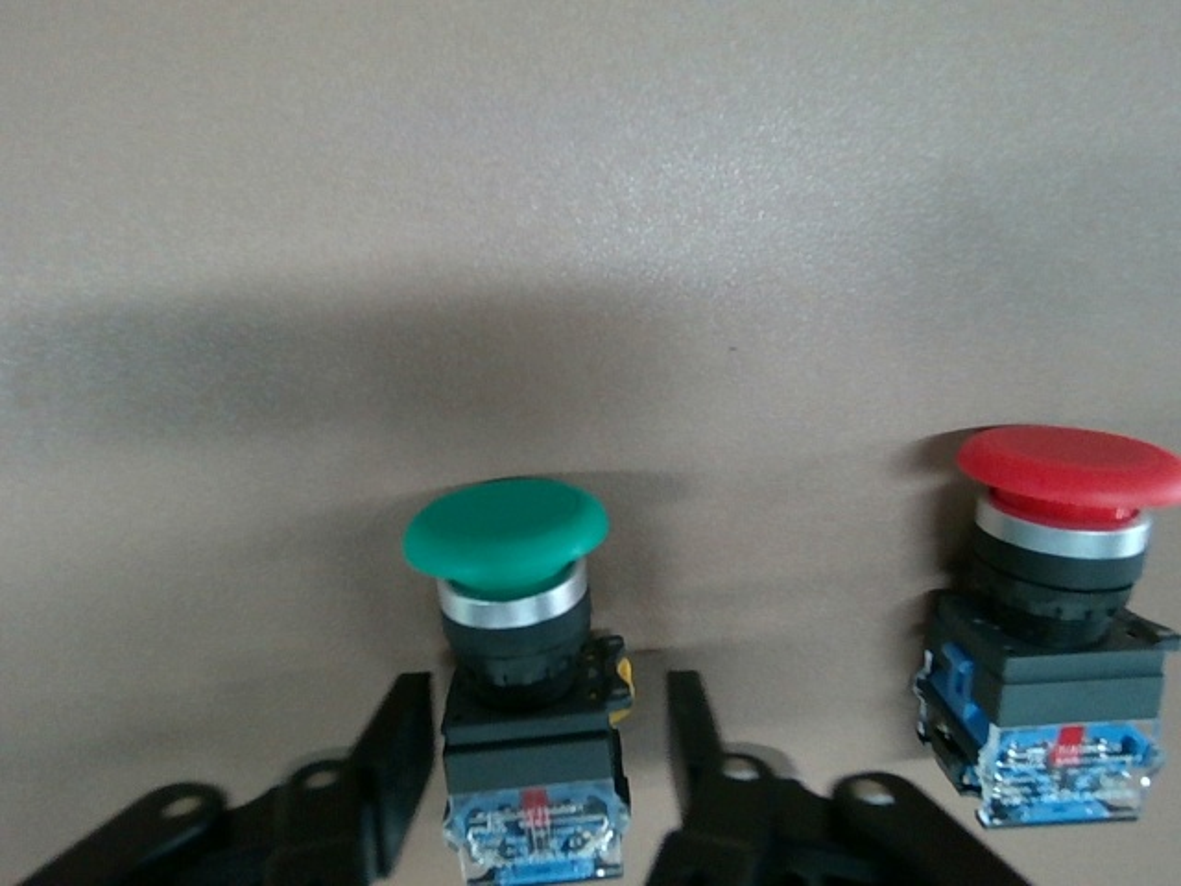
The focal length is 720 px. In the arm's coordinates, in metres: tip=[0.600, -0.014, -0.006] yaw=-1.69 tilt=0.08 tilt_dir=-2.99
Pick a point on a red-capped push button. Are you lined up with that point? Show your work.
Red-capped push button: at (1069, 471)
Spot straight below the gripper: (547, 705)
Offset right in the image ≈ 0.095 m
Offset up in the image ≈ 0.061 m
Image right, in the arm's axes = (cos(yaw), sin(yaw)) = (cos(-1.69), sin(-1.69)) = (-0.119, -0.993)
Image up, in the arm's axes = (-sin(yaw), cos(yaw)) = (0.993, -0.119)
Move = offset right · image right + offset up · image up = 0.095 · (-0.119, -0.993) + 0.061 · (0.993, -0.119) = (0.049, -0.102) m
Target = tip + move = (0.600, -0.014) + (0.049, -0.102) = (0.649, -0.116) m
Distance to move = √(0.049² + (-0.102)²) = 0.113 m
Lined up (within 0.02 m)? 0.113 ≥ 0.02, so no
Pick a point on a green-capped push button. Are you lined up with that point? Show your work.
Green-capped push button: at (508, 536)
Spot straight below the gripper: (547, 705)
Offset right in the image ≈ -0.005 m
Offset up in the image ≈ 0.050 m
Image right, in the arm's axes = (cos(yaw), sin(yaw)) = (cos(-1.69), sin(-1.69)) = (-0.119, -0.993)
Image up, in the arm's axes = (-sin(yaw), cos(yaw)) = (0.993, -0.119)
Move = offset right · image right + offset up · image up = -0.005 · (-0.119, -0.993) + 0.050 · (0.993, -0.119) = (0.050, -0.001) m
Target = tip + move = (0.600, -0.014) + (0.050, -0.001) = (0.650, -0.015) m
Distance to move = √(0.050² + (-0.001)²) = 0.050 m
Lined up (within 0.02 m)? 0.050 ≥ 0.02, so no
